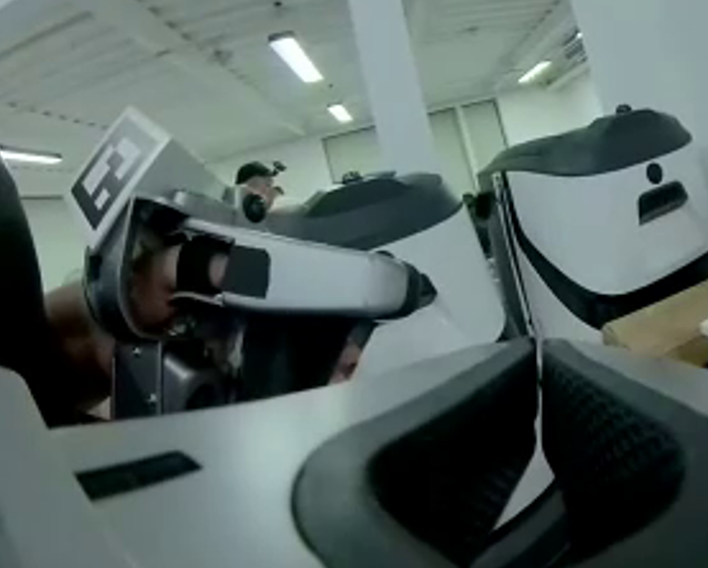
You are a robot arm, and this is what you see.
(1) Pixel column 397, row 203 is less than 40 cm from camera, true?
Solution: No
